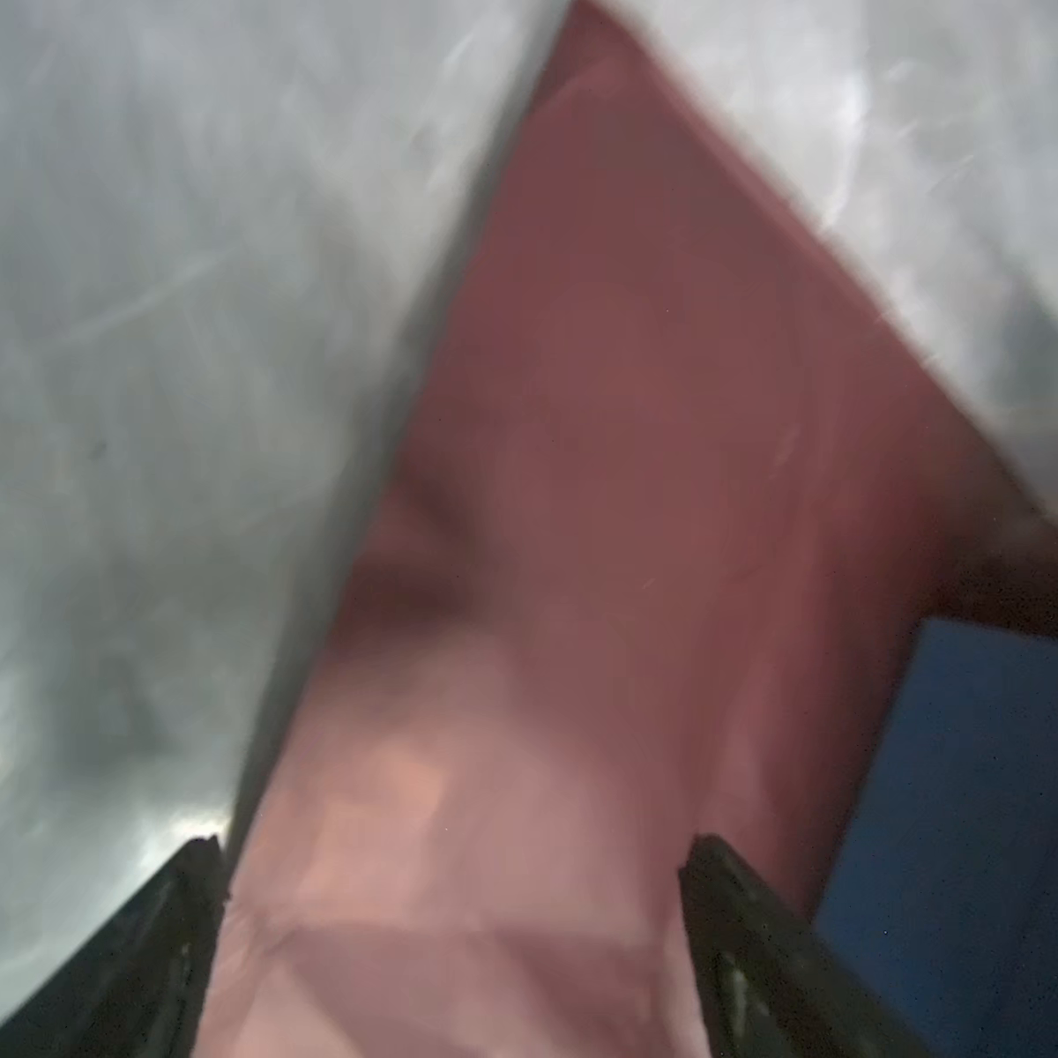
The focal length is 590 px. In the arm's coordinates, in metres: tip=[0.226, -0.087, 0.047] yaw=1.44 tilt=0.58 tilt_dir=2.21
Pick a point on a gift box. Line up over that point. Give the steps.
Gift box: pixel (1002, 826)
Spot straight below the gripper: (382, 768)
Gap right in the image: about 0.175 m
Gap up in the image: about -0.035 m
Image right, in the arm's axes = (cos(yaw), sin(yaw)) = (cos(1.44), sin(1.44)) = (0.130, 0.991)
Image up, in the arm's axes = (-sin(yaw), cos(yaw)) = (-0.991, 0.130)
Move = gap right * image right + gap up * image up = 0.175 * (0.130, 0.991) + (-0.035) * (-0.991, 0.130) = (0.057, 0.169) m
Target = tip + move = (0.226, -0.087) + (0.057, 0.169) = (0.283, 0.082) m
Length of the move = sqrt(0.057^2 + 0.169^2) = 0.178 m
Lined up before the move (within 0.02 m)? 0.178 >= 0.02, so no
